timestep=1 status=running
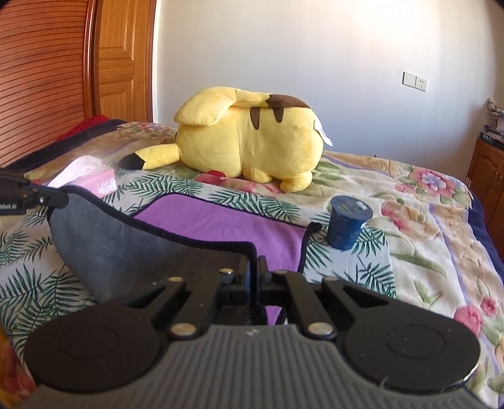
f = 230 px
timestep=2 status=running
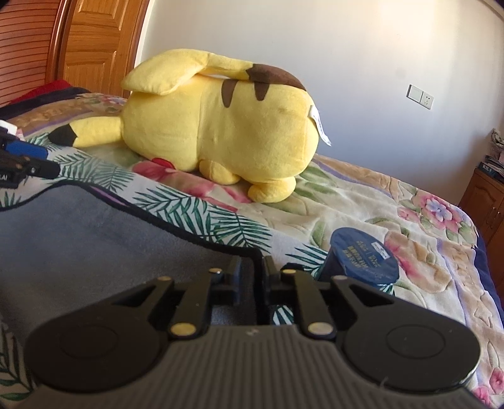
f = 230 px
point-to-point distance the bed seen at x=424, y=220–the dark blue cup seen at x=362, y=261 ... 45.9 cm.
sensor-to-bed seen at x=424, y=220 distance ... 46.6 cm.
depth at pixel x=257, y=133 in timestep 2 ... 33.5 cm.
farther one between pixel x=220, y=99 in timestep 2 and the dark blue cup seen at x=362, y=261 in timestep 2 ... Pixel x=220, y=99 in timestep 2.
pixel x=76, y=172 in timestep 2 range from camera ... 27.0 cm.
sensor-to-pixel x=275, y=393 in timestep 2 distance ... 3.5 cm.
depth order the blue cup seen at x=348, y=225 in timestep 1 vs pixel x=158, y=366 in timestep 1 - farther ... The blue cup seen at x=348, y=225 in timestep 1.
